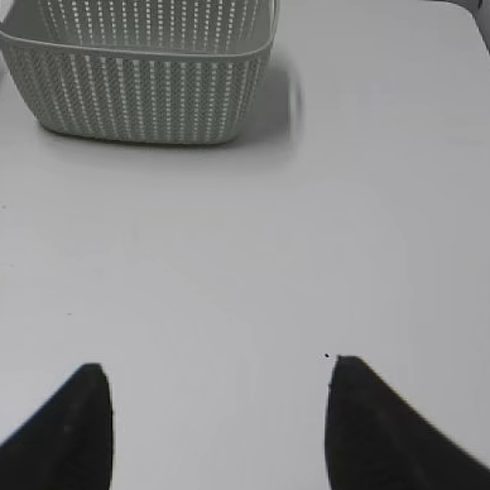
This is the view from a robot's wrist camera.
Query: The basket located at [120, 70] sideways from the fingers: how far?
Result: left: 0.064 m
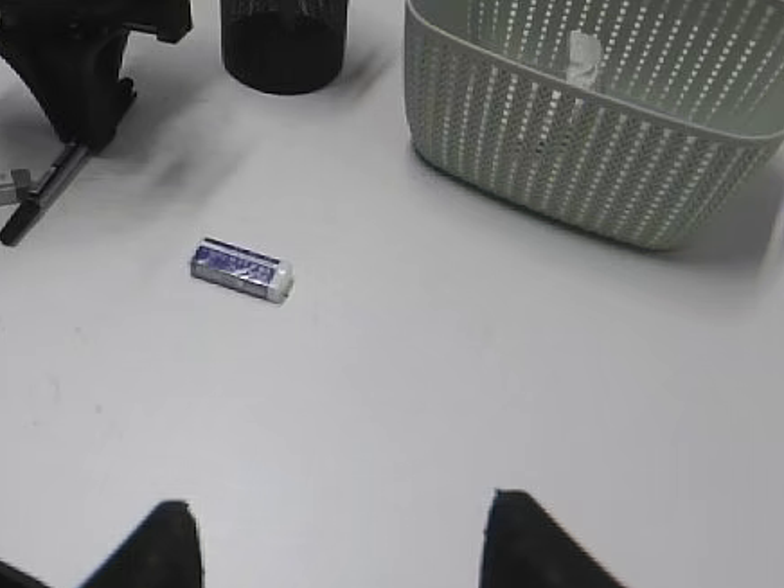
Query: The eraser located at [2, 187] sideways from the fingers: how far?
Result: left: 0.169 m
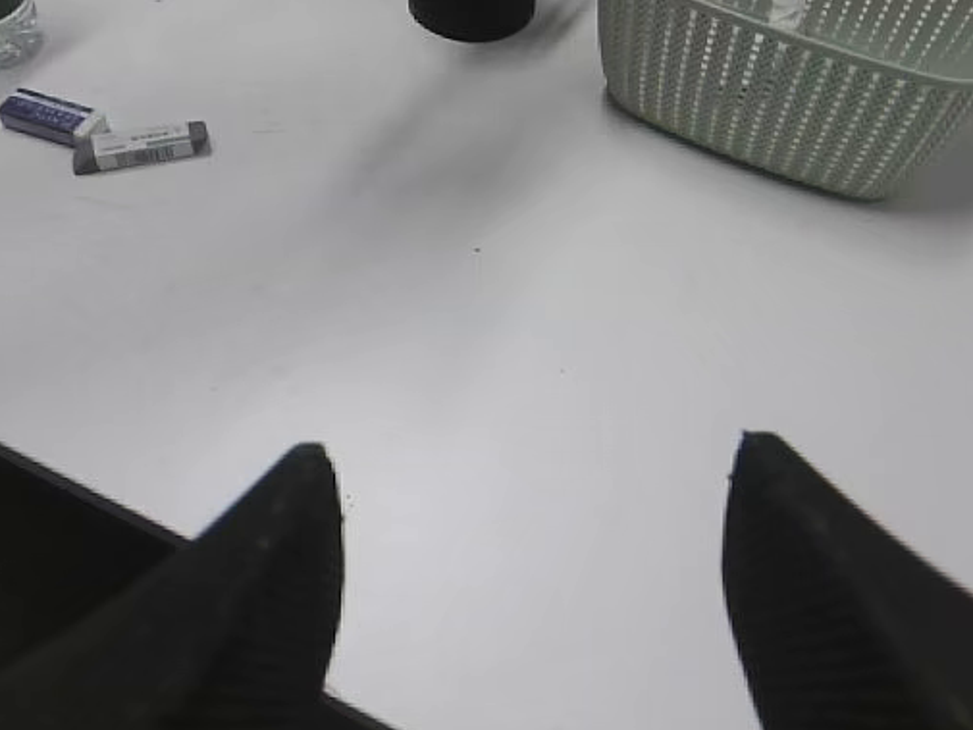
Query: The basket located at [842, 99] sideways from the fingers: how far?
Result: right: 0.144 m
